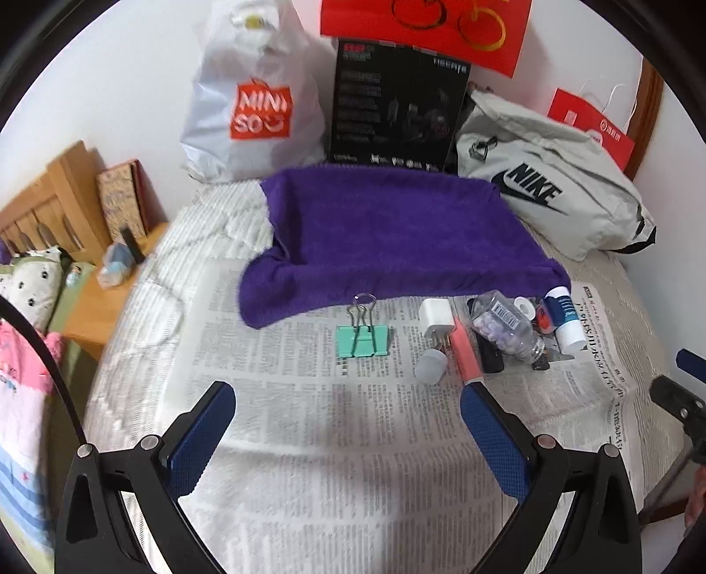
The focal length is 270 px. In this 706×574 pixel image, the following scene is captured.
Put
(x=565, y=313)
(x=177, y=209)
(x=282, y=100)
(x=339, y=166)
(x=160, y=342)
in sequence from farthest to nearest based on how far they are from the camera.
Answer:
(x=177, y=209) → (x=339, y=166) → (x=282, y=100) → (x=565, y=313) → (x=160, y=342)

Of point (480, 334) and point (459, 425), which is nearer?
point (459, 425)

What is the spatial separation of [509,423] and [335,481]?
0.133 m

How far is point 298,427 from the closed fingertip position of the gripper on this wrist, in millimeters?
85

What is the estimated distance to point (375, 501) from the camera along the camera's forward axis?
0.150 metres

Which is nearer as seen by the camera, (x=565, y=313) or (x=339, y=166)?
(x=565, y=313)

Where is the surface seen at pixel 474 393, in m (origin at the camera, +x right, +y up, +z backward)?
(0.050, -0.035, -0.096)

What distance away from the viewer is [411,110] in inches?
13.30

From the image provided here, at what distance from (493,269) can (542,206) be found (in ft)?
0.731

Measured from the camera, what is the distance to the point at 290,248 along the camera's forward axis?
25.8 centimetres

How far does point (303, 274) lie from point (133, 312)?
201mm

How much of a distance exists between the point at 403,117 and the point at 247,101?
0.241m

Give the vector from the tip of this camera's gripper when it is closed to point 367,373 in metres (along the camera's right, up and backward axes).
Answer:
(0.016, -0.020, -0.086)

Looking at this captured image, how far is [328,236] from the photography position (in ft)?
0.995

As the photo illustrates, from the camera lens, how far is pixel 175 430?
6.7 centimetres

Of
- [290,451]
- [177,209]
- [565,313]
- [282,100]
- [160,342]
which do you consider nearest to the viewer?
[290,451]

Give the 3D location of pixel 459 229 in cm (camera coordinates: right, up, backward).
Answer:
(15.0, 10.5, -33.7)

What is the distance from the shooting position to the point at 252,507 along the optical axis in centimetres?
14.2

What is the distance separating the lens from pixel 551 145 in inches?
11.62

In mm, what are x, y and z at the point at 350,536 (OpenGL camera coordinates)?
(1, -157, -136)

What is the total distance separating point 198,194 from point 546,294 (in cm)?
50.9

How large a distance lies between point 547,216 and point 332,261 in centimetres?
36.0

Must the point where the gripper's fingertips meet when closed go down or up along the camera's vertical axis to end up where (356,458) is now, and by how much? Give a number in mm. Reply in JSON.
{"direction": "down", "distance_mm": 73}

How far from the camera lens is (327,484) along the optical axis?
0.156 meters

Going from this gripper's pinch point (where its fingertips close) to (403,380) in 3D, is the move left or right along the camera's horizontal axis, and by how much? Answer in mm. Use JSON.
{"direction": "right", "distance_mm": 45}

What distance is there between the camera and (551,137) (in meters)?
0.290

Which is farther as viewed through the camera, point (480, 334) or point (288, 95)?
point (288, 95)
